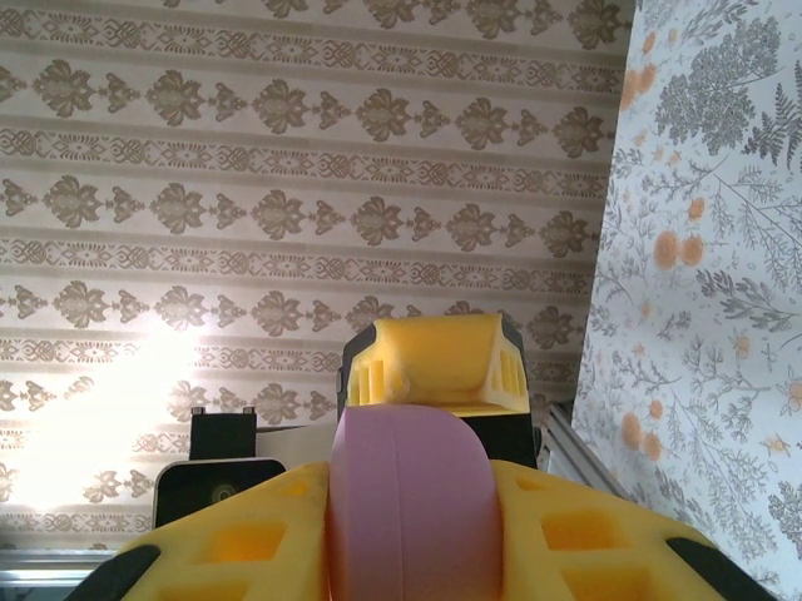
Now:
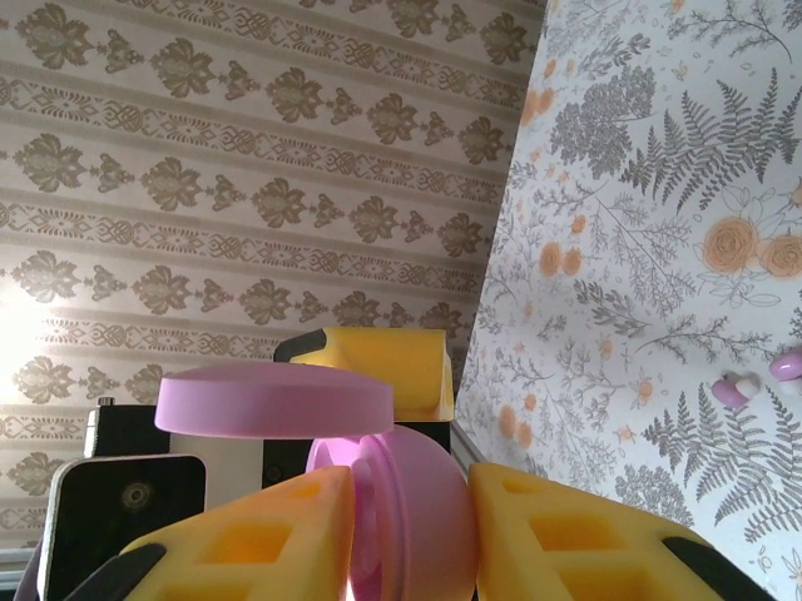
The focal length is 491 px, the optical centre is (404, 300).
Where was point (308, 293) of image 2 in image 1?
[412, 307]
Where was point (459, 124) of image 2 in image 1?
[553, 118]
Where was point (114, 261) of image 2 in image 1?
[234, 290]
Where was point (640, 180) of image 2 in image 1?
[770, 149]
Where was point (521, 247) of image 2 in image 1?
[632, 240]
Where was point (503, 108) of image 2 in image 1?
[600, 94]
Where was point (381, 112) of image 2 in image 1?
[469, 118]
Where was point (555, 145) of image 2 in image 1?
[662, 125]
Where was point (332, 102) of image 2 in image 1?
[420, 115]
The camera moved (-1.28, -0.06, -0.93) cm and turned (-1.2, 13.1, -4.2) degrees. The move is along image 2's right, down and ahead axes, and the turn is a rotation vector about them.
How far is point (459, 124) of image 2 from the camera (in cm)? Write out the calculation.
Match in image 1: (553, 118)
Lens distortion: small
With the camera's turn undone = (553, 118) rotated by (1.2, -13.1, 4.2) degrees = (450, 122)
Parallax in x = 450 - 459 = -9 px, too small to triangulate
Depth ≈ 70.6 cm
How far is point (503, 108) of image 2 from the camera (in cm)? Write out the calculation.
Match in image 1: (600, 94)
Lens distortion: small
With the camera's turn undone = (600, 94) rotated by (1.2, -13.1, 4.2) degrees = (494, 106)
Parallax in x = 494 - 503 = -9 px, too small to triangulate
Depth ≈ 71.7 cm
